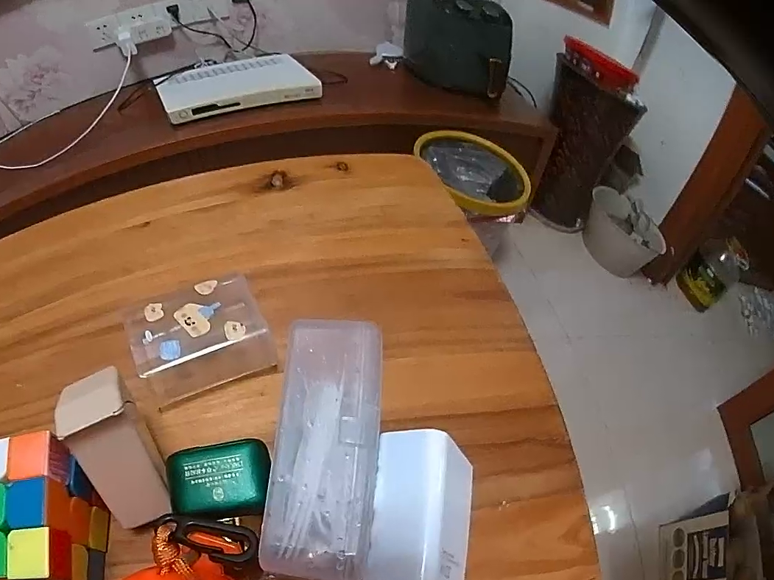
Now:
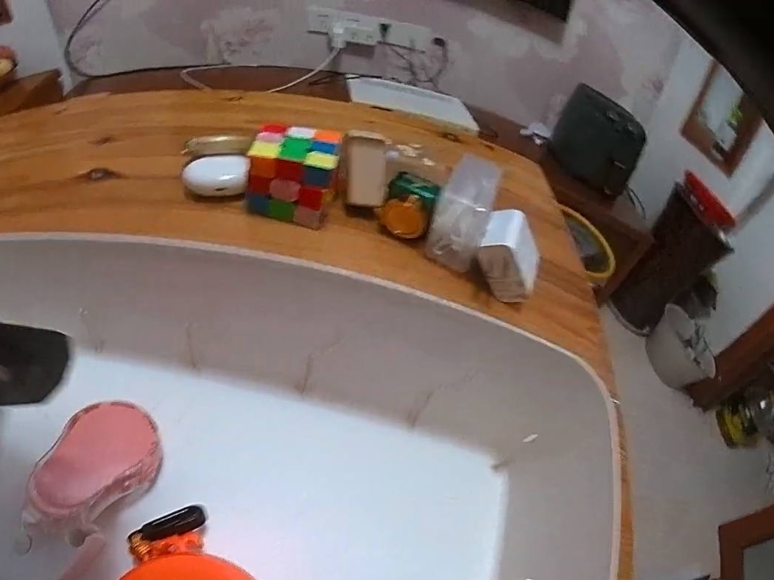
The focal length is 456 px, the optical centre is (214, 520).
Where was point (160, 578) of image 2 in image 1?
out of view
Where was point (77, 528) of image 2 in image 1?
out of view
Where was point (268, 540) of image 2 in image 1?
out of view
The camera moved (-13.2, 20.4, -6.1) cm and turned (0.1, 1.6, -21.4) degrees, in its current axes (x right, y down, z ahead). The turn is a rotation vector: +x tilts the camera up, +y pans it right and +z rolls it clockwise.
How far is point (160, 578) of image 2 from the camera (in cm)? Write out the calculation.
Same point in image 1: out of view, so can't triangulate
Depth by eye ≈ 16.7 cm
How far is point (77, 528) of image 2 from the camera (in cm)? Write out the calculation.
Same point in image 1: out of view, so can't triangulate
Depth by eye ≈ 19.6 cm
